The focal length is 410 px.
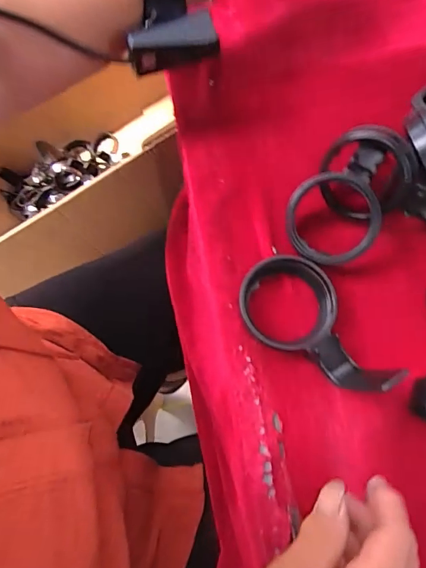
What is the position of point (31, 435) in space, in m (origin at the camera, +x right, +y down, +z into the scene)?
(-0.102, 0.085, 0.227)

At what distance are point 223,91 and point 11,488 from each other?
1.184ft

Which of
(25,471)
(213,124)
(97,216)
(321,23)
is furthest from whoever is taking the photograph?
(97,216)

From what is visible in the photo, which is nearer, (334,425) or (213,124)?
(334,425)

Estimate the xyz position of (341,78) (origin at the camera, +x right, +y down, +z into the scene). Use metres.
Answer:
(0.123, -0.197, 0.397)

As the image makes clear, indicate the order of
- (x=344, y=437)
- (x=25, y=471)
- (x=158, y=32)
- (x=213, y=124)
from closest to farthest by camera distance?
(x=25, y=471), (x=344, y=437), (x=158, y=32), (x=213, y=124)

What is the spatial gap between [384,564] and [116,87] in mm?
1092

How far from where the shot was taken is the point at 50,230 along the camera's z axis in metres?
0.64

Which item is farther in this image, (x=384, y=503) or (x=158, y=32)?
(x=158, y=32)

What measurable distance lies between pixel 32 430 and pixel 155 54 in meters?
0.28

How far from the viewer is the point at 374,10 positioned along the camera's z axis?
0.44m

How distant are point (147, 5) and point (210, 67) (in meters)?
0.10

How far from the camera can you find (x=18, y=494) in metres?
0.21

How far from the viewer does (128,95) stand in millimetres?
1039

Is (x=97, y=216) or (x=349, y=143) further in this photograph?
(x=97, y=216)

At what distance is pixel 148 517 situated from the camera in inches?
13.96

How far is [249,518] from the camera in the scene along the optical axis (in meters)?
0.28

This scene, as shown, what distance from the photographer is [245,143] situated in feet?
1.20

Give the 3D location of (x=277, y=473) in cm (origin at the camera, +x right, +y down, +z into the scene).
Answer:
(4.4, 13.1, 28.4)

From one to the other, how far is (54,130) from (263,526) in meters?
1.11

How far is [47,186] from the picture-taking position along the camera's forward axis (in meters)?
1.04

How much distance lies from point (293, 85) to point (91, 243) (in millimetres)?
406

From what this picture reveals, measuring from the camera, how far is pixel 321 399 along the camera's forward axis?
29.3 cm
